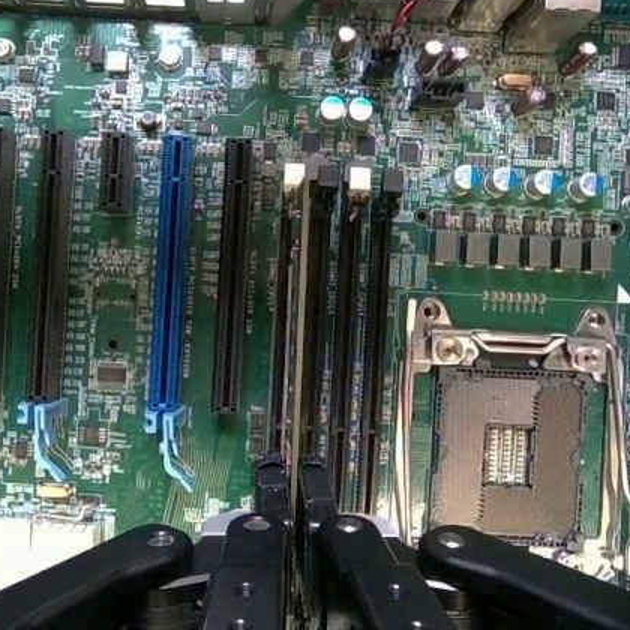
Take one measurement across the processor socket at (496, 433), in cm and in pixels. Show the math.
Physical size ≈ 7.7 cm
Edges: (399, 429), (625, 440)
Size in pixels = sqrt((625 - 399)^2 + (440 - 429)^2) = 226 px
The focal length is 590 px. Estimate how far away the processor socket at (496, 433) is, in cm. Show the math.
Depth = focal length * physical size / size in pixels = 590 * 7.7 / 226 = 20.1 cm
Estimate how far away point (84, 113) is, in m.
0.203
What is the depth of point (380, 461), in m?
0.197
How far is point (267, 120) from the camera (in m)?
0.202
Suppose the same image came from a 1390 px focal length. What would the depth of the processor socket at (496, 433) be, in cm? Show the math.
Depth = focal length * physical size / size in pixels = 1390 * 7.7 / 226 = 47.4 cm
